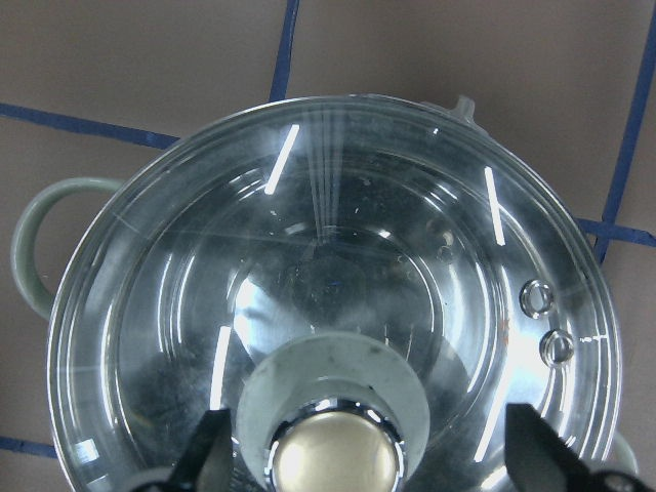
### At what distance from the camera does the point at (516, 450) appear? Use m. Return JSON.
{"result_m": 0.137}

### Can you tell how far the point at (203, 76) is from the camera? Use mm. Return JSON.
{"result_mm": 317}

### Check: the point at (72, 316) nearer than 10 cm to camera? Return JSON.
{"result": false}

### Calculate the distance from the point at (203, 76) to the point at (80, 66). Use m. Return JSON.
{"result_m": 0.082}

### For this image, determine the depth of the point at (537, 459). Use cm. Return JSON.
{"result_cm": 12.2}

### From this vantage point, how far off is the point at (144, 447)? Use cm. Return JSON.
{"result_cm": 21.3}

